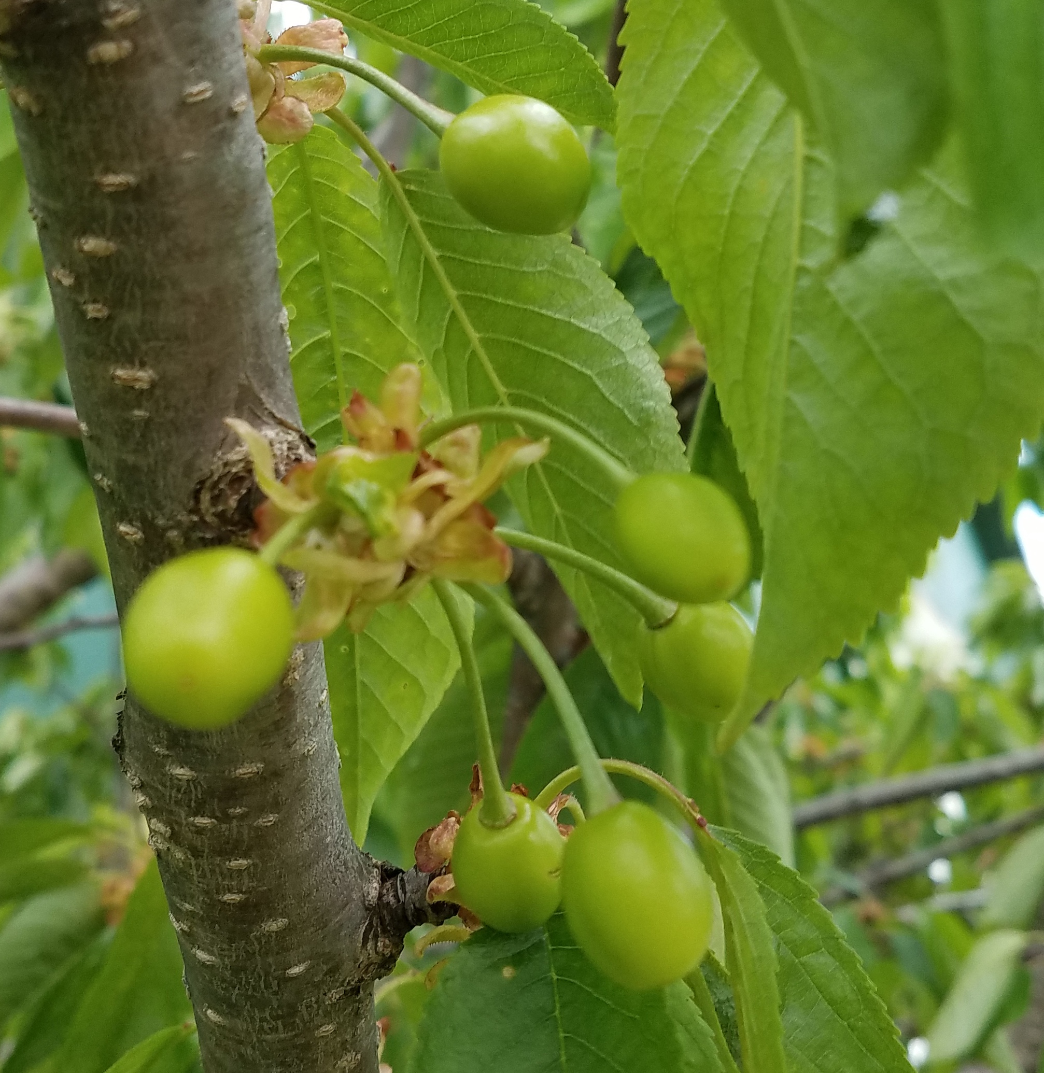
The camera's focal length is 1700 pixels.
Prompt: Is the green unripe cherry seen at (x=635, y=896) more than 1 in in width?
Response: no

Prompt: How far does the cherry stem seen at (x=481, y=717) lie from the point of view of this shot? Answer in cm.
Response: 13.6

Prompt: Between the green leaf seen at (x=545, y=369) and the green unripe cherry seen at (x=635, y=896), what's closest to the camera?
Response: green unripe cherry

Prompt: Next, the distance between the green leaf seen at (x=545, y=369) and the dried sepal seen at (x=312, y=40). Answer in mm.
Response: 36

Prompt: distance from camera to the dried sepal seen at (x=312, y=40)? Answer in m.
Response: 0.153

